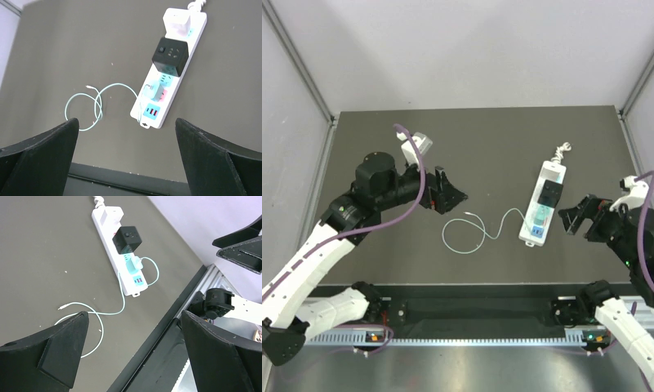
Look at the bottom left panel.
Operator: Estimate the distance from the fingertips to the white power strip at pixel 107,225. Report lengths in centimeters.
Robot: The fingertips are 43.1 centimeters from the white power strip at pixel 107,225.
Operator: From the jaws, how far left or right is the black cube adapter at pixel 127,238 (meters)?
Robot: Maybe 0.019 meters to the left.
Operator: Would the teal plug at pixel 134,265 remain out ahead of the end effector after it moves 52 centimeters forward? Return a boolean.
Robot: False
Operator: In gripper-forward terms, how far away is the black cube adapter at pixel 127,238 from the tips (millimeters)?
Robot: Looks like 338 millimeters.
